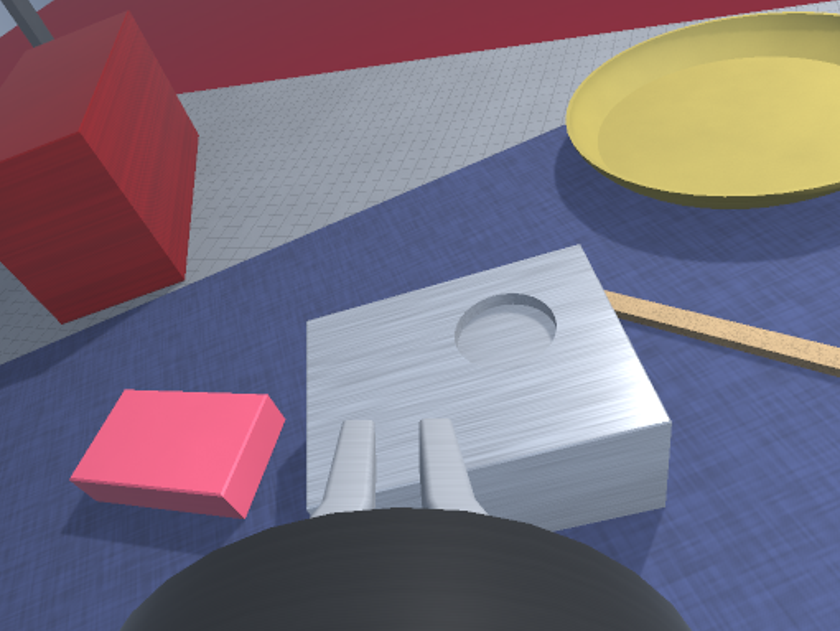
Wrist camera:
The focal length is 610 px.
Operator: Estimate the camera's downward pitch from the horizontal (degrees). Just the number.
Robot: 44
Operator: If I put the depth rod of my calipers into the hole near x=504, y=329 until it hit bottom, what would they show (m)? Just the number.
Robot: 0.005
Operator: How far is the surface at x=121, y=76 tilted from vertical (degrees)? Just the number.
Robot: 0
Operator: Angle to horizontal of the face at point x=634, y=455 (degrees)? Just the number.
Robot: 90
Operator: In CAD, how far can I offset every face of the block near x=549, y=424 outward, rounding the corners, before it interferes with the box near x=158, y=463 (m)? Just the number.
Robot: 0.027
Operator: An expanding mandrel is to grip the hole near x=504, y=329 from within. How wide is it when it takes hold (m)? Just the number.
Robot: 0.032
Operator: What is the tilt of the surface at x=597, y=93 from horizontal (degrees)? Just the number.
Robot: 52
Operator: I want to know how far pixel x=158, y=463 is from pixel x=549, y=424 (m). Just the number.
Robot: 0.149
